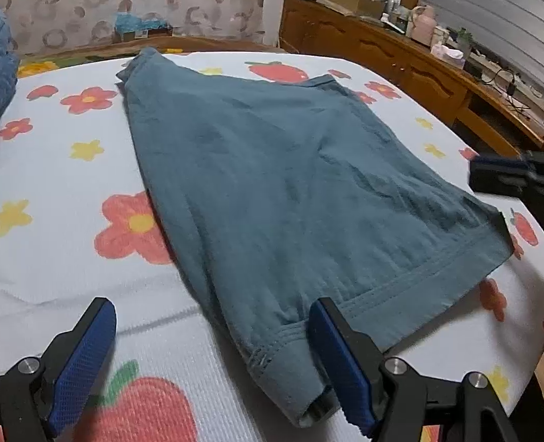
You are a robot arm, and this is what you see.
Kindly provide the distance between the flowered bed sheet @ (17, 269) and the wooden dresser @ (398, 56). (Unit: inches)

65 in

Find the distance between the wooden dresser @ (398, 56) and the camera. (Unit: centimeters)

132 cm

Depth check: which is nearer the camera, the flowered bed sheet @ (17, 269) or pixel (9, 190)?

the flowered bed sheet @ (17, 269)

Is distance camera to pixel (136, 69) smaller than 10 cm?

no

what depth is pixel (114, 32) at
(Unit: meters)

1.49 m

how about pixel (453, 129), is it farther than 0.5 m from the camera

yes

